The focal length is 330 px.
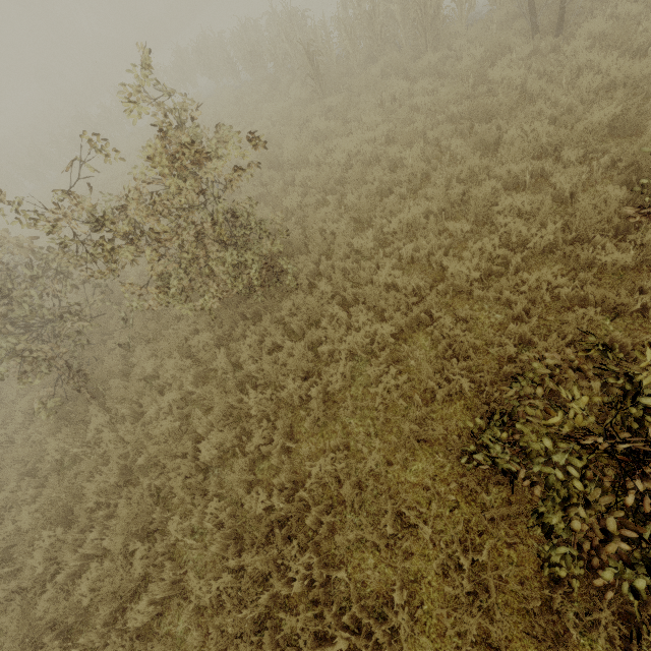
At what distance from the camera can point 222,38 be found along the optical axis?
17438 millimetres

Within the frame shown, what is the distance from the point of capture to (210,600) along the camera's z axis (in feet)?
15.1

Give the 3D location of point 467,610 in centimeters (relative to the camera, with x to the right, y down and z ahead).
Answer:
(157, 316, 360)

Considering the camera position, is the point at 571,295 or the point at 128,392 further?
the point at 128,392

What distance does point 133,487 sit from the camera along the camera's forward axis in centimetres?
620

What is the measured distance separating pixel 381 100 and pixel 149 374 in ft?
34.5

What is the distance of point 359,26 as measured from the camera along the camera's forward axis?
11328mm

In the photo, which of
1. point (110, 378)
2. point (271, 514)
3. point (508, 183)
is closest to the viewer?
point (271, 514)

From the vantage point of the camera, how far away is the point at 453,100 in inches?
316

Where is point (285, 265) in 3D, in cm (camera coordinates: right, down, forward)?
(-80, -119, 650)

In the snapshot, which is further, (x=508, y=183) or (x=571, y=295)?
(x=508, y=183)

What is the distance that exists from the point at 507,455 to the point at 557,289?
10.1 ft

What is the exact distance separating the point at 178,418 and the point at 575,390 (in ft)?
20.9

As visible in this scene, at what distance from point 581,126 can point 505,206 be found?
193 cm

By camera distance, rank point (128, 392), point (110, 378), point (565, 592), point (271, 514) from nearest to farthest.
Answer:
1. point (565, 592)
2. point (271, 514)
3. point (128, 392)
4. point (110, 378)

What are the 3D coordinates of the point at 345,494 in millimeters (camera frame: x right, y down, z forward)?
(278, 2372, 4559)

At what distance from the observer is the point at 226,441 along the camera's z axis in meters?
5.67

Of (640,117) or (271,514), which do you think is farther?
(640,117)

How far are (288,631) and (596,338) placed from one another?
462cm

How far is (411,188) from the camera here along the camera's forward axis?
7.69 metres

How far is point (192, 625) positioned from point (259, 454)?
2.39 metres

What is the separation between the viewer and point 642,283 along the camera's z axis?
15.0 ft
